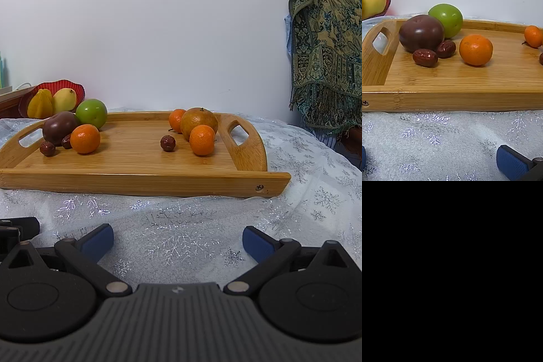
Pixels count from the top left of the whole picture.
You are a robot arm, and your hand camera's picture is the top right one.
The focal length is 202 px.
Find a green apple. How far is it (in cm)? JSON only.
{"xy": [446, 19], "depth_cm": 29.5}
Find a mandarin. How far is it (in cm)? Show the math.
Pixel: (476, 50)
Edges: (458, 47), (492, 53)
Apparent span = √((492 − 458)² + (53 − 47)²) = 35 px
Physical span ≈ 4.2 cm
Distance from the camera = focal length × physical span / apparent span = 202 × 4.2 / 35 = 24.2 cm
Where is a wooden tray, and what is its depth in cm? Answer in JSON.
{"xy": [488, 97], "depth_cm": 17.6}
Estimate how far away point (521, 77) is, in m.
0.232
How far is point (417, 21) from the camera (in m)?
0.262
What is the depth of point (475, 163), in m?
0.147
